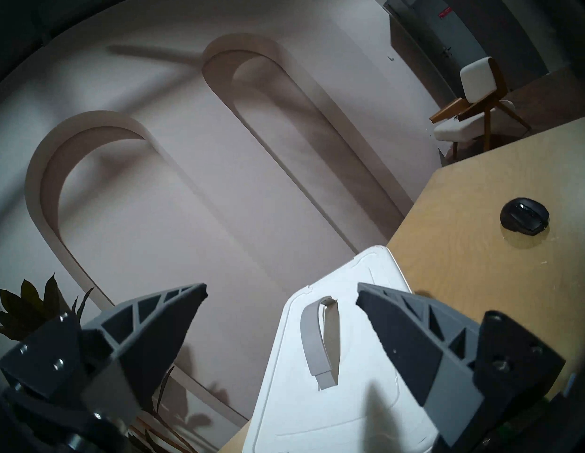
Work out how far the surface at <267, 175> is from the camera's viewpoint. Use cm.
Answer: Estimated at 144.3 cm.
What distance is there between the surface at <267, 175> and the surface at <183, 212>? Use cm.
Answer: It's about 57.6 cm.
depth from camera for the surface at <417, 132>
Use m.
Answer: 2.156 m, roughly.
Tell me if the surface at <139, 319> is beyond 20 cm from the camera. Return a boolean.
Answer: False
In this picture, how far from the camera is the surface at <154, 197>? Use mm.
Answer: Approximately 1322 mm.
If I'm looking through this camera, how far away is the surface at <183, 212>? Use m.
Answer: The camera is 1.377 m from the surface at <183, 212>.
